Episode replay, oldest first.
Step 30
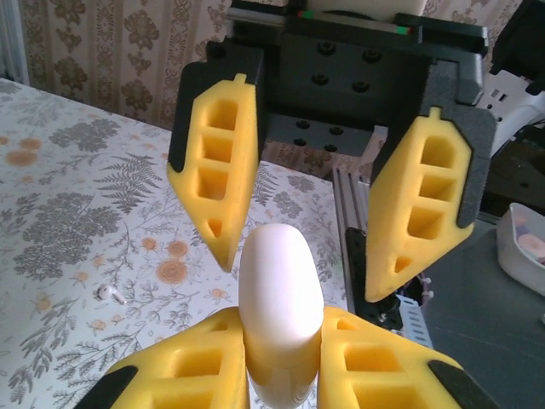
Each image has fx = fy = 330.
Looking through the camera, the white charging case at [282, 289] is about 7.7 centimetres away.
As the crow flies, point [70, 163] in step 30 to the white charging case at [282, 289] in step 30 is 56.8 centimetres.
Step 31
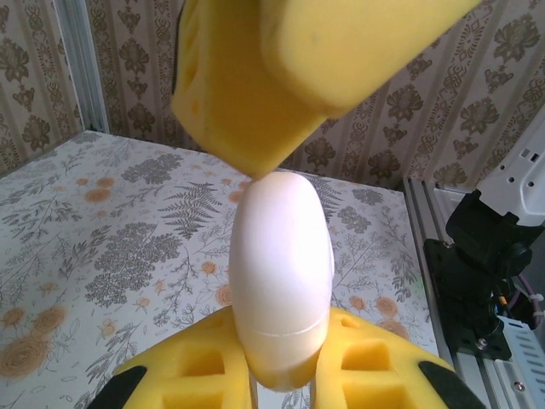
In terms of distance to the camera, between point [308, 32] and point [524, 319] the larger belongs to point [524, 319].
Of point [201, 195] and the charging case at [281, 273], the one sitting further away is point [201, 195].
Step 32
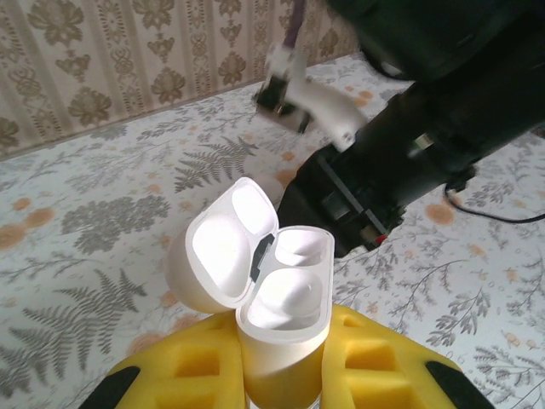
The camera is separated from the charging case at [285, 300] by 8.0 centimetres.
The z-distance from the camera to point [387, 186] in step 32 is 19.3 centimetres.
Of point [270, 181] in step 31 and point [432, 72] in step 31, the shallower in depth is point [270, 181] in step 31.
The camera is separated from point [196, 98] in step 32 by 66.6 centimetres.
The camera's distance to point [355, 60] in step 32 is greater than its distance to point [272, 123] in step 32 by 21.2 centimetres.
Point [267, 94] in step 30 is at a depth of 14.8 centimetres.
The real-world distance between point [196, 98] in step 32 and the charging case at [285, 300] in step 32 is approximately 65.2 centimetres.
